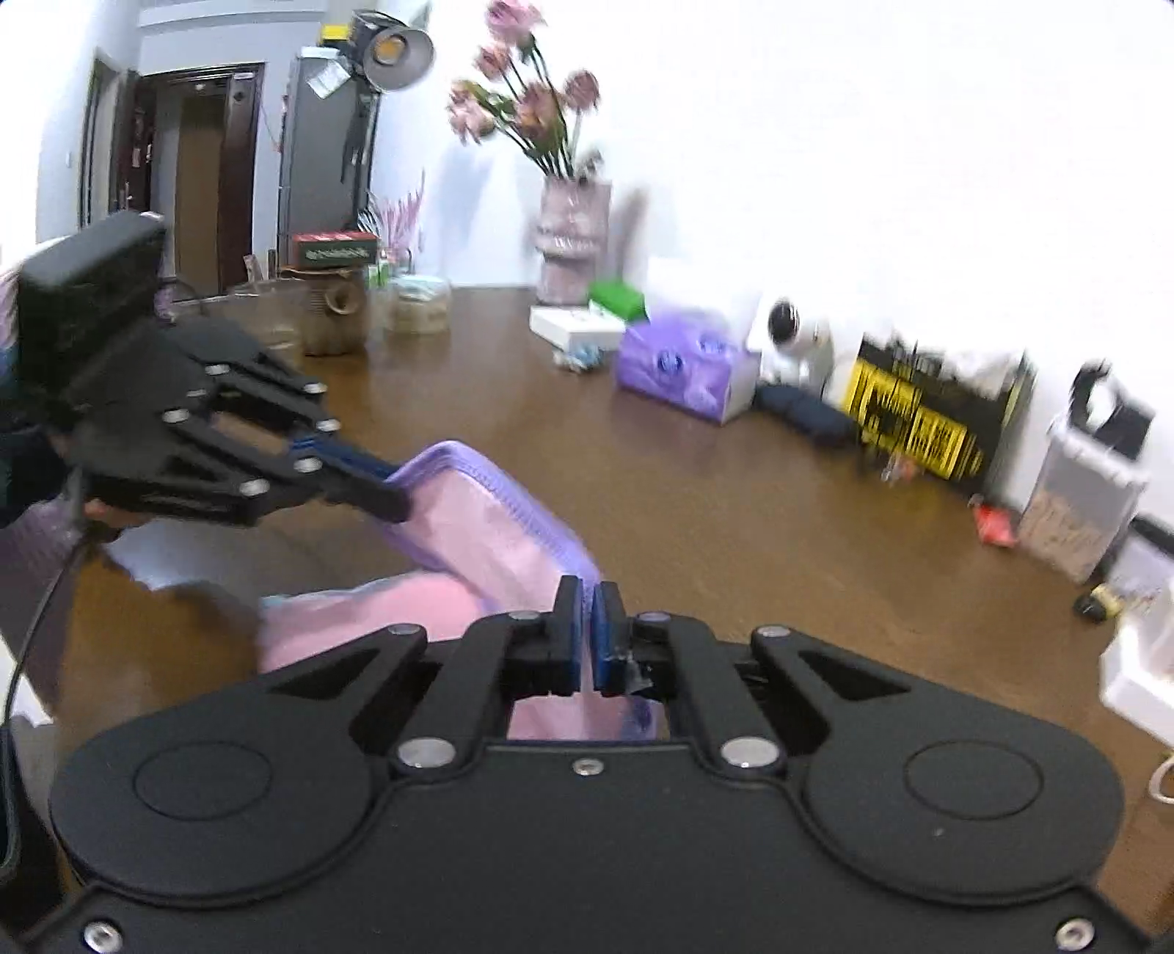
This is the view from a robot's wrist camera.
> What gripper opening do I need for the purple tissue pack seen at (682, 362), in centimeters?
~9.3 cm
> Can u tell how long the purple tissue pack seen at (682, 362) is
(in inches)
~6.2 in
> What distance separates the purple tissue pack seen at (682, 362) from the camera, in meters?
~0.565 m
